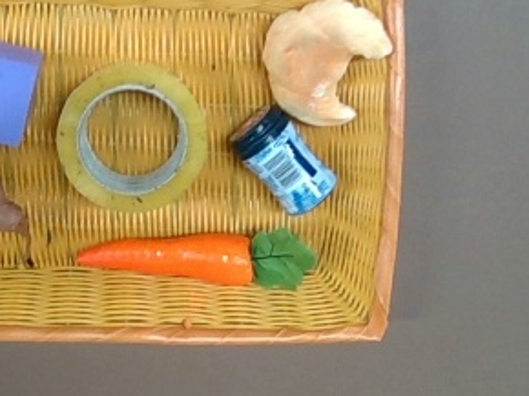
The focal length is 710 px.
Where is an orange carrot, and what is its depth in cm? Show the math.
Pixel: (219, 260)
Edge pixels: (77, 259), (252, 259)
Size in pixels = 252 - 77 = 175 px
True size ≈ 14.1 cm
Distance = focal length × true size / size in pixels = 710 × 14.1 / 175 = 57.2 cm
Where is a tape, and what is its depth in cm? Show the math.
Pixel: (126, 192)
Edge pixels: (57, 137), (205, 137)
Size in pixels = 205 - 57 = 148 px
True size ≈ 10.9 cm
Distance = focal length × true size / size in pixels = 710 × 10.9 / 148 = 52.3 cm
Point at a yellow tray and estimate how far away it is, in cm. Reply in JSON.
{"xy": [183, 13], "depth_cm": 55.1}
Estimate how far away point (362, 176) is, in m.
0.546
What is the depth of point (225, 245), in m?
0.565
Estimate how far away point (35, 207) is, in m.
0.580
